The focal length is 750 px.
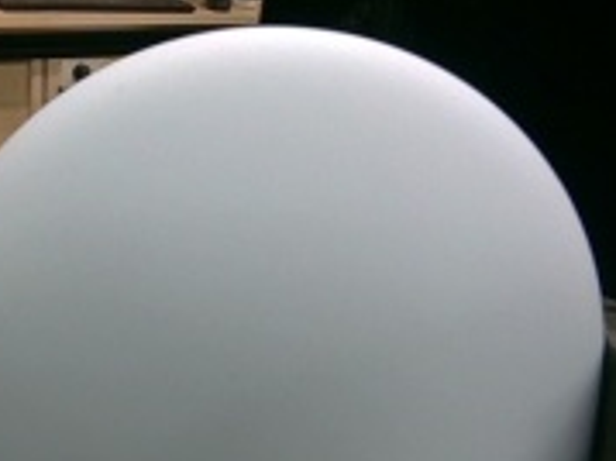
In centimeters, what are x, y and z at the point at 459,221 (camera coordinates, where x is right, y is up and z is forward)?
(1.5, 0.1, 7.8)

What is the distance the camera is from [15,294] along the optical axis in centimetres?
6.9

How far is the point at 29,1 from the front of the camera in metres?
1.519

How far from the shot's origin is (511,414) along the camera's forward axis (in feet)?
0.255

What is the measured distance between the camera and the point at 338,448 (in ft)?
0.233

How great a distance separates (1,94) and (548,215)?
1.605 meters

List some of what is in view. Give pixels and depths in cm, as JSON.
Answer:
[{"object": "pale blue brush", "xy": [256, 380], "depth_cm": 7.0}]

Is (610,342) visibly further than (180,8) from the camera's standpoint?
No

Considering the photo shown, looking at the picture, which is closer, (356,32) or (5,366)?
(5,366)

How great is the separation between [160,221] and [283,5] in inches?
51.77

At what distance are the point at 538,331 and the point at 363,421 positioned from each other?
0.84 inches

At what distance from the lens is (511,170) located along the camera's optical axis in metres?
0.082

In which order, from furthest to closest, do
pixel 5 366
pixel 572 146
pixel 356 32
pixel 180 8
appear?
pixel 180 8 > pixel 356 32 > pixel 572 146 > pixel 5 366

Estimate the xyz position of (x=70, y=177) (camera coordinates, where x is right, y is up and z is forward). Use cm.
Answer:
(-2.3, 0.5, 7.1)

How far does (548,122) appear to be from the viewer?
118.3 centimetres

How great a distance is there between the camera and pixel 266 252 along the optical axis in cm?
7.1

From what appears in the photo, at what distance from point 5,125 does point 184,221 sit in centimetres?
162.9

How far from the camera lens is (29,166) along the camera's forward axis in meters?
0.072
